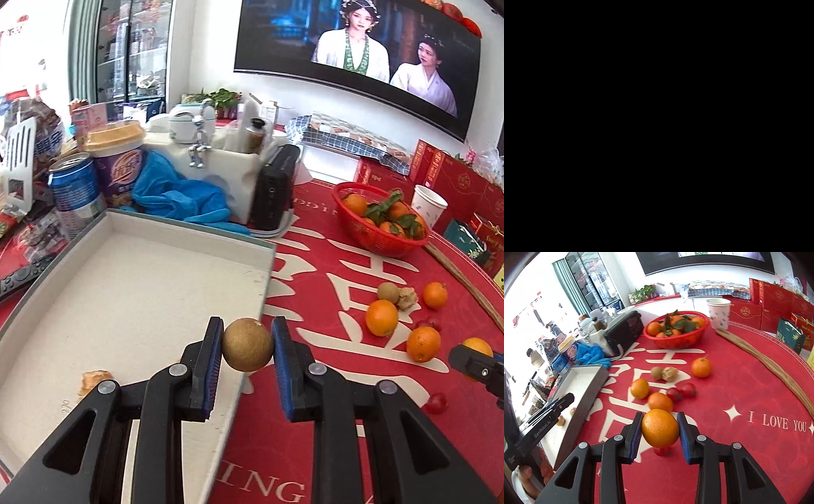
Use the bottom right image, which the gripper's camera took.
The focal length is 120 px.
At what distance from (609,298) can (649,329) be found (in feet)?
7.085

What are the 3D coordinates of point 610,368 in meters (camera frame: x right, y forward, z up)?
(-0.144, 0.323, 0.048)

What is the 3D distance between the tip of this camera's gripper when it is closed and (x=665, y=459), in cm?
6.8

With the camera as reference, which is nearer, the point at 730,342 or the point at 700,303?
the point at 730,342

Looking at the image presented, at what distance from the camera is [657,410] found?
0.357 feet

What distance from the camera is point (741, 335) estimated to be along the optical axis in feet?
0.817

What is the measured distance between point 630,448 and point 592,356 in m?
0.362

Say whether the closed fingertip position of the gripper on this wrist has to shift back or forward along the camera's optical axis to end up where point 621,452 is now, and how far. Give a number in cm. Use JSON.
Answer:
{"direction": "back", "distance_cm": 6.5}

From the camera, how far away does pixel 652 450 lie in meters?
0.155

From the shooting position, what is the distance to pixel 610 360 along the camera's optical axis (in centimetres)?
33.2

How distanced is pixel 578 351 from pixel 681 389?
39.1cm

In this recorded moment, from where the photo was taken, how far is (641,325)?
0.387m

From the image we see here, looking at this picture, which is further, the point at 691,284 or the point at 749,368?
the point at 691,284

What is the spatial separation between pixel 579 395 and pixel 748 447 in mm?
395

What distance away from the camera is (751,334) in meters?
0.243

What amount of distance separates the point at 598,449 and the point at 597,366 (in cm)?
26.7

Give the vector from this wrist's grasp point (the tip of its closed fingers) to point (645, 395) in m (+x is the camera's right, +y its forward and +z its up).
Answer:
(-0.026, 0.080, 0.016)

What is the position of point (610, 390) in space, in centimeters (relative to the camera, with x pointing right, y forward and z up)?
(-11.7, 26.2, -1.5)

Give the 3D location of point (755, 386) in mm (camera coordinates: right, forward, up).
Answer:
(166, 160, -4)

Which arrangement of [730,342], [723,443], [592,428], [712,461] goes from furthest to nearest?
1. [730,342]
2. [592,428]
3. [723,443]
4. [712,461]

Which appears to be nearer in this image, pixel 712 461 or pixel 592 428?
pixel 712 461

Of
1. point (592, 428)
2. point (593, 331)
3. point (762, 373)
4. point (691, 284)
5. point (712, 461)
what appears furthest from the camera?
point (691, 284)

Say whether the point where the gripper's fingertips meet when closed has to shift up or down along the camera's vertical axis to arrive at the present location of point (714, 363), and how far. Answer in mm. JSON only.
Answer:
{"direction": "up", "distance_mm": 77}

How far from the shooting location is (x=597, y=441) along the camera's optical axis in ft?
0.615

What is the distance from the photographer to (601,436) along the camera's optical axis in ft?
0.630

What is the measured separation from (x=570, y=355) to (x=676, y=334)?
37.7 centimetres

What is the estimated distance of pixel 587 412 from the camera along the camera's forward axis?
232 mm
